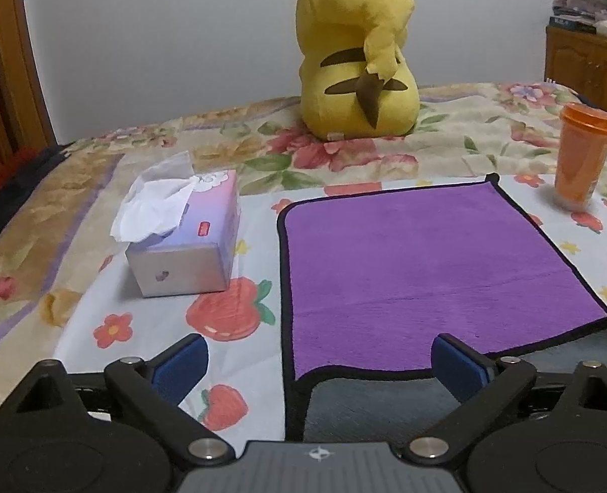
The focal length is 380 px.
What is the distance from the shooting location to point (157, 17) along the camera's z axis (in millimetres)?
1326

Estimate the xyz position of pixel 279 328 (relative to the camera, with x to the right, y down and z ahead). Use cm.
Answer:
(-2.0, 6.7, 30.2)

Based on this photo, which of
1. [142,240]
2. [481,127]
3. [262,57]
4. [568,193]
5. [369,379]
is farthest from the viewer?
[262,57]

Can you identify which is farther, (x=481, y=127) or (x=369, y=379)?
(x=481, y=127)

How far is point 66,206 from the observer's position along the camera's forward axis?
1.753ft

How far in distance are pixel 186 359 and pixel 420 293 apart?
0.778 ft

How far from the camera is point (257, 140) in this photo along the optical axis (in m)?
0.750

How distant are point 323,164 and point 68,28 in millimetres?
1587

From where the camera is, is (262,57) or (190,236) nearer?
(190,236)

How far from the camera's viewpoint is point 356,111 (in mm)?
633

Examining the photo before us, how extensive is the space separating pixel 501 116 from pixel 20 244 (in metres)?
0.994

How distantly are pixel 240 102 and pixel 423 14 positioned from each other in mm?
945

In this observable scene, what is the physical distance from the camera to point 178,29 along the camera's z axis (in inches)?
54.15

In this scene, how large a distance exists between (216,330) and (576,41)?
76.91 inches

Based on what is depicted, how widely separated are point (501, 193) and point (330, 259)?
0.853ft

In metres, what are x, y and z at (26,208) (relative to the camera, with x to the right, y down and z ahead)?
(-0.490, -0.068, 0.523)

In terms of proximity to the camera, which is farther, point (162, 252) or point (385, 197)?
point (385, 197)

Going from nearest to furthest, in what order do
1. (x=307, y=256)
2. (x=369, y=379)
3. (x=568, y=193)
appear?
(x=369, y=379), (x=307, y=256), (x=568, y=193)

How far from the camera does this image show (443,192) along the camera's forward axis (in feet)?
1.499

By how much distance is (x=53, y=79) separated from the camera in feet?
4.580

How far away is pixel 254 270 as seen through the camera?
0.366 metres

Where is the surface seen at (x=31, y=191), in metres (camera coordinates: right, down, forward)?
(-0.524, -0.107, 0.574)

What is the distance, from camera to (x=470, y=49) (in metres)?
1.513
